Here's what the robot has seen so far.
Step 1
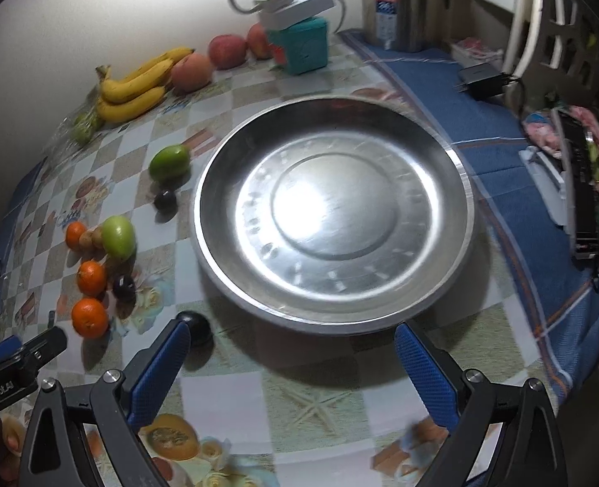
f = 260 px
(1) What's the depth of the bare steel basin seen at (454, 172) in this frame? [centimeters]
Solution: About 18.5 cm
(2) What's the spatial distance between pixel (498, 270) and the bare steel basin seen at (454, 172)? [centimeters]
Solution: About 9.2 cm
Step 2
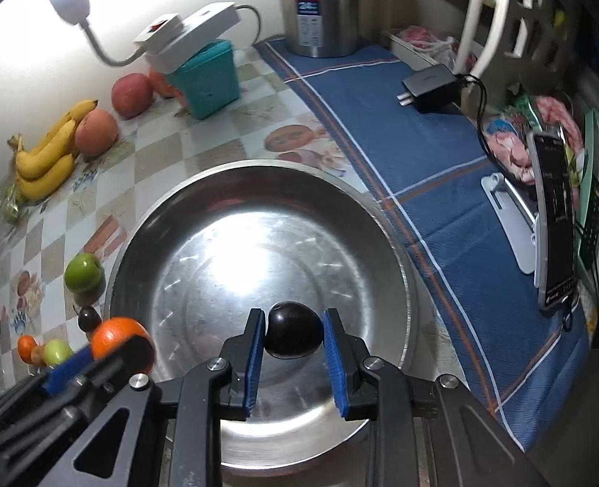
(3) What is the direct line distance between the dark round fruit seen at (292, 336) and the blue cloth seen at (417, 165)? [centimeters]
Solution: About 21.2 cm
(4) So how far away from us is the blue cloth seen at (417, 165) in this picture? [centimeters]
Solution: About 23.1 cm
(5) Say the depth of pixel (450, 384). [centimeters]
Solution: About 6.3 cm
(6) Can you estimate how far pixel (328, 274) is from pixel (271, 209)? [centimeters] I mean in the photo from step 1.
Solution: About 7.7 cm
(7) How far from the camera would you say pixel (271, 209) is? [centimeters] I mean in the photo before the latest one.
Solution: About 22.1 cm
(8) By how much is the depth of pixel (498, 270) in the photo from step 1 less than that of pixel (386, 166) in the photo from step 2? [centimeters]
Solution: 6.3 cm
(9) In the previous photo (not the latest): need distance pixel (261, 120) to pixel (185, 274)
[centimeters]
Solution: About 16.8 cm
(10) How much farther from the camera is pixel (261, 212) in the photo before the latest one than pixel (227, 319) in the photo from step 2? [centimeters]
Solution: 3.6 cm
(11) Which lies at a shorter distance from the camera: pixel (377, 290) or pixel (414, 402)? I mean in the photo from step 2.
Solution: Pixel (414, 402)
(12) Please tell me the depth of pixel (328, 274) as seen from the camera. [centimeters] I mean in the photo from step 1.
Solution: About 18.9 cm
